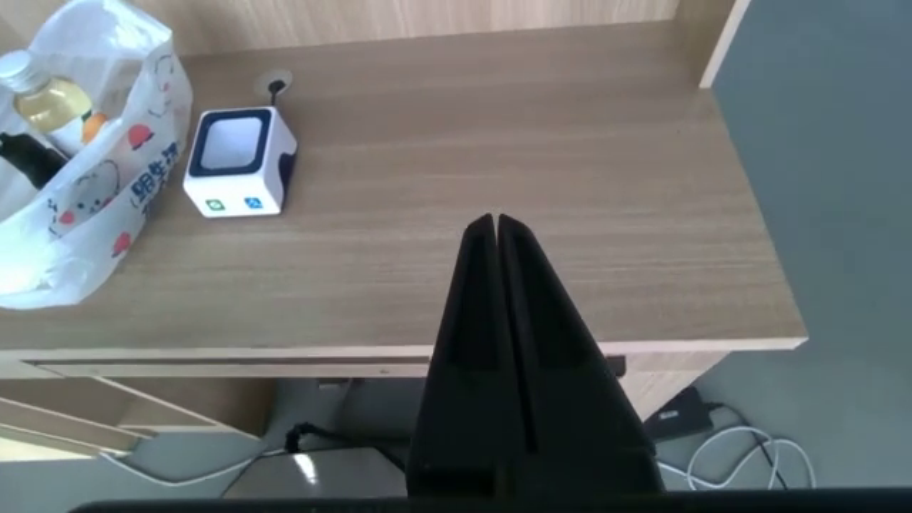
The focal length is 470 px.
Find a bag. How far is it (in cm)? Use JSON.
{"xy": [71, 227], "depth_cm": 45.6}
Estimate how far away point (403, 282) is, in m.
0.459
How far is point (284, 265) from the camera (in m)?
0.482
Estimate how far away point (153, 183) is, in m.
0.541
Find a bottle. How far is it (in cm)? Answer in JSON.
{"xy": [52, 101], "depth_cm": 45.7}
